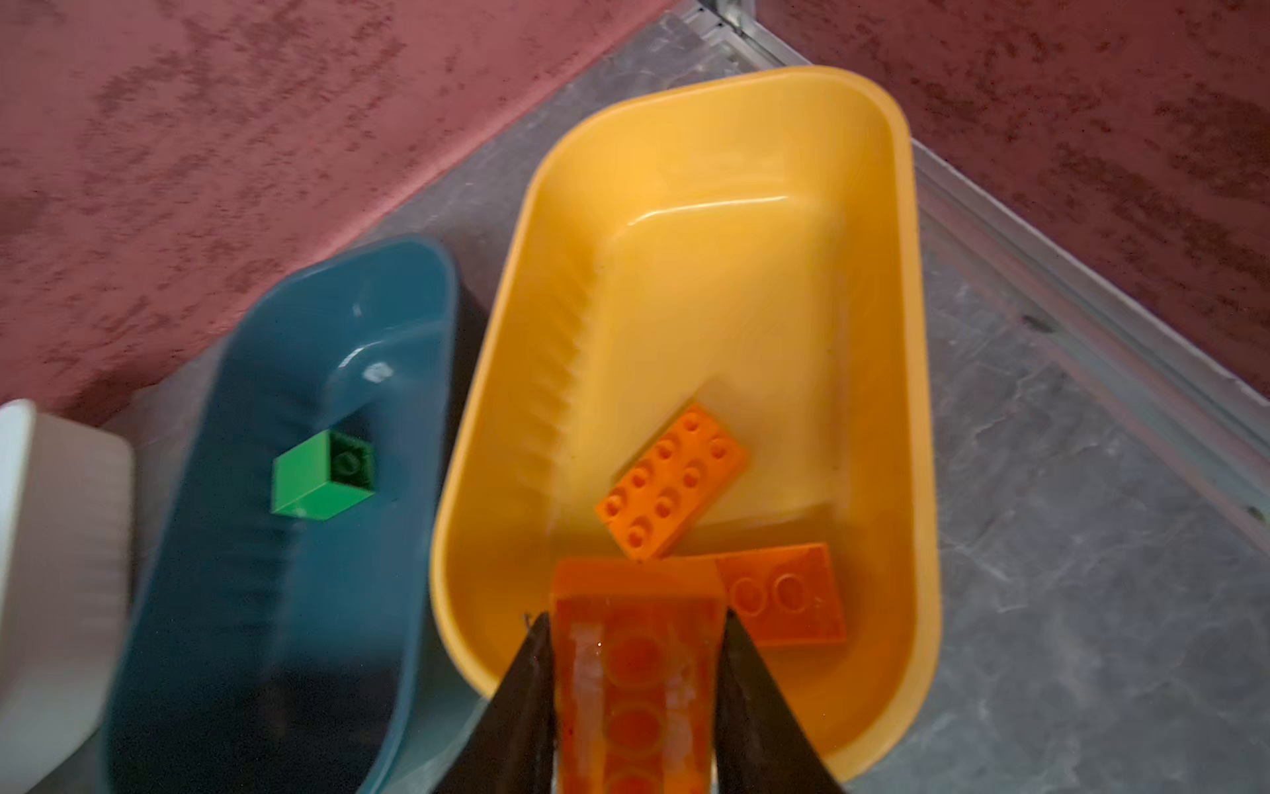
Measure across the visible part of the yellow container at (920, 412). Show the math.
Real size ≈ 16.5 cm
Edge pixels: (484, 341), (932, 447)
Size in the image = √((932 − 484)² + (447 − 341)²) = 460 px
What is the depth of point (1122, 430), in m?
0.166
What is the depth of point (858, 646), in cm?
15.5
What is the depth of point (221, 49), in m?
0.281
